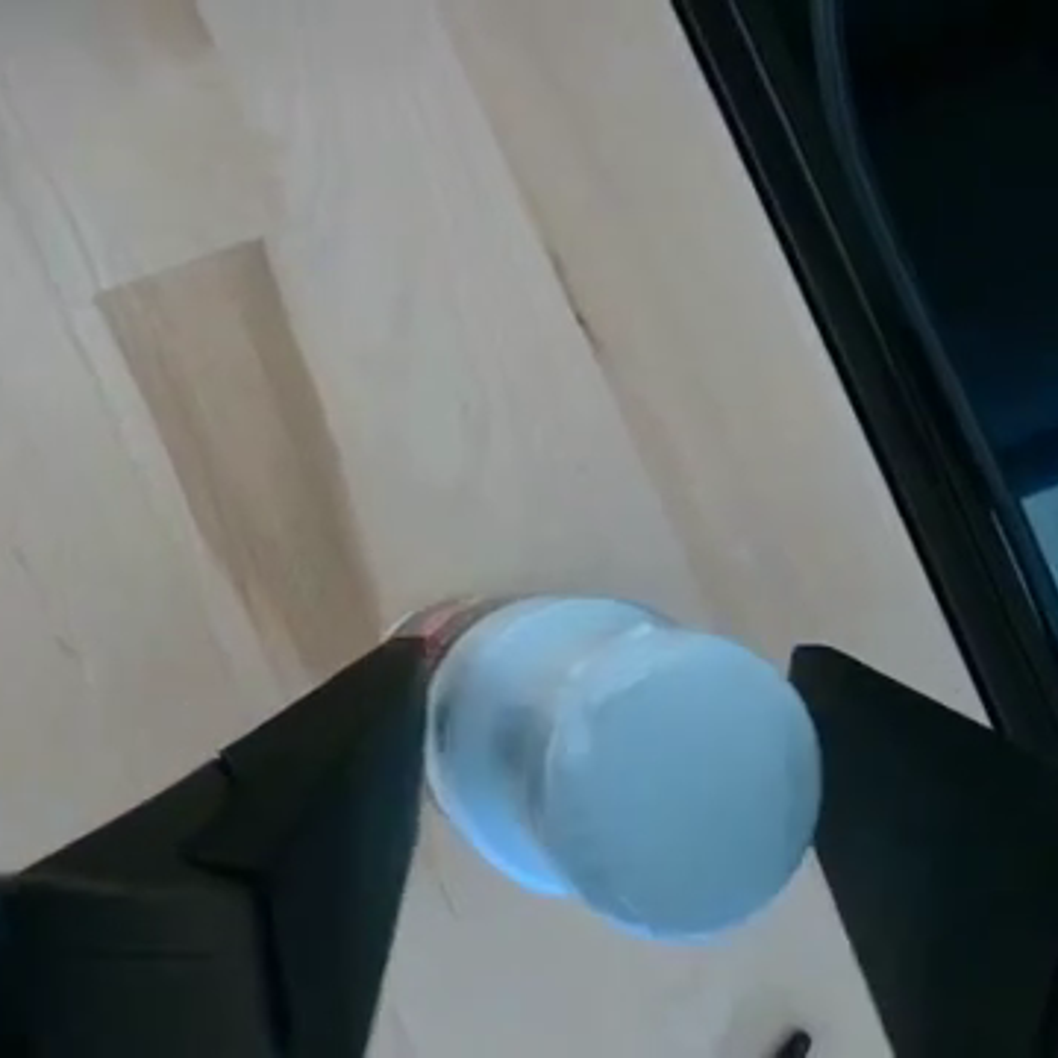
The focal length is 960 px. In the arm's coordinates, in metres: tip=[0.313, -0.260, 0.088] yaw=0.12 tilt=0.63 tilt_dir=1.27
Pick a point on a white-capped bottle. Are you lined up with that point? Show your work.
White-capped bottle: pixel (624, 762)
Spot straight below the gripper: (614, 703)
Offset right in the image: about -0.009 m
Offset up in the image: about -0.006 m
Image right, in the arm's axes = (cos(yaw), sin(yaw)) = (cos(0.12), sin(0.12)) = (0.993, 0.120)
Image up, in the arm's axes = (-sin(yaw), cos(yaw)) = (-0.120, 0.993)
Move = offset right * image right + offset up * image up = -0.009 * (0.993, 0.120) + (-0.006) * (-0.120, 0.993) = (-0.008, -0.007) m
Goal = tip + move = (0.313, -0.260) + (-0.008, -0.007) = (0.305, -0.267) m
Distance to move = sqrt((-0.008)^2 + (-0.007)^2) = 0.011 m
Lined up (within 0.02 m)? 0.011 < 0.02, so yes
